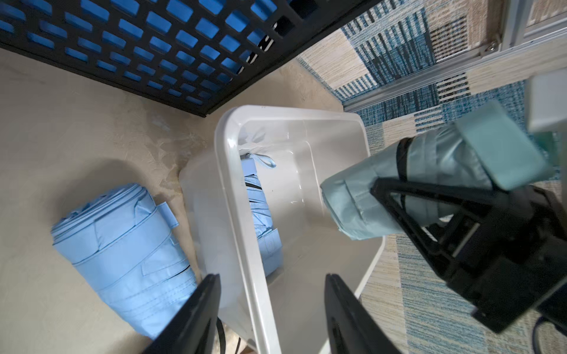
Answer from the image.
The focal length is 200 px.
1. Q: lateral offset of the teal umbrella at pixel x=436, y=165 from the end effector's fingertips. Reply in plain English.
12.9 cm right, more or less.
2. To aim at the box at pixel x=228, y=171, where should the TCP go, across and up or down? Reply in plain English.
3.1 cm left and 2.9 cm up should do it.
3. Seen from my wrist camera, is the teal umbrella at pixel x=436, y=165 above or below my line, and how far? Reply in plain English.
Approximately 2.1 cm up.
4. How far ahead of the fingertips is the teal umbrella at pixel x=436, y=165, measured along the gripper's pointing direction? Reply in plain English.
Still 8.0 cm.
